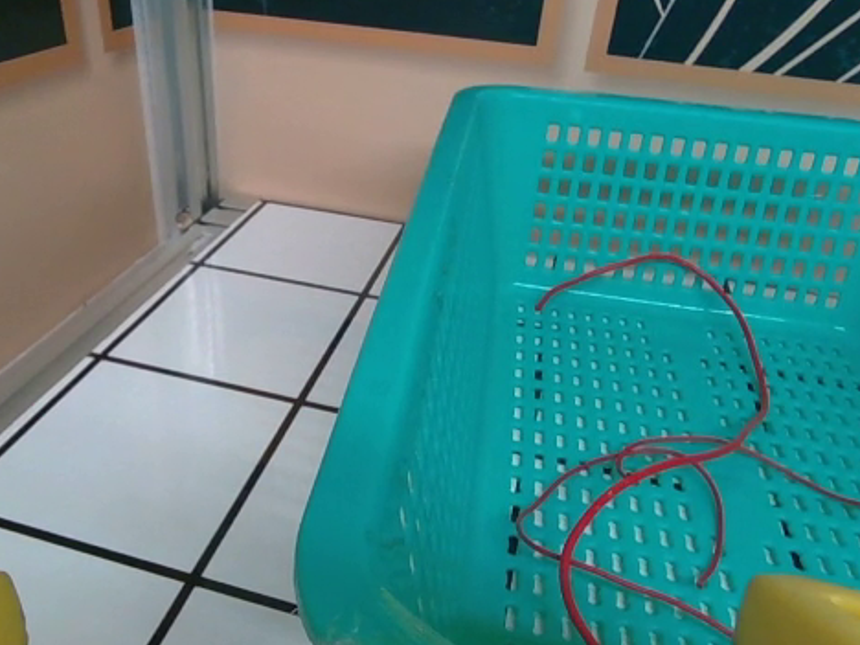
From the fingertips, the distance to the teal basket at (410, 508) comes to 6.1 centimetres.
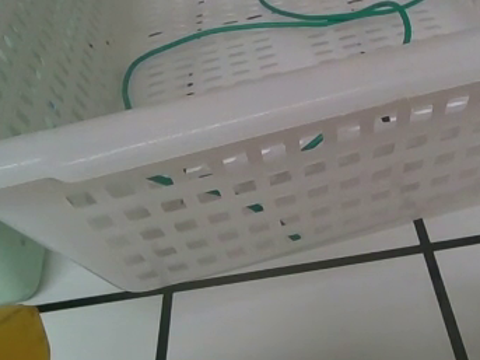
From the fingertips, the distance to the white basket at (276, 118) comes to 4.5 centimetres.
